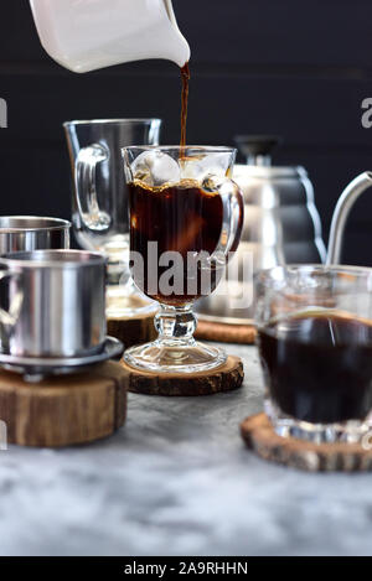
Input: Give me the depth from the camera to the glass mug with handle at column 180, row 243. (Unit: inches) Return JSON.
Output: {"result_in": 33.8}
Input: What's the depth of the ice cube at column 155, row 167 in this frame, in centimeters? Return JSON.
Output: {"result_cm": 85.6}
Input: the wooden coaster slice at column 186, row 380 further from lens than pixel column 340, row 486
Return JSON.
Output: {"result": true}
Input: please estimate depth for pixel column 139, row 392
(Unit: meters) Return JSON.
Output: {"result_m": 0.850}
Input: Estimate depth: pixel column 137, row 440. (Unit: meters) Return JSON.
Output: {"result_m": 0.767}
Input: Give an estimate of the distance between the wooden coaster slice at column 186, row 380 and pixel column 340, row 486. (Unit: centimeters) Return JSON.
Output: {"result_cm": 16.2}
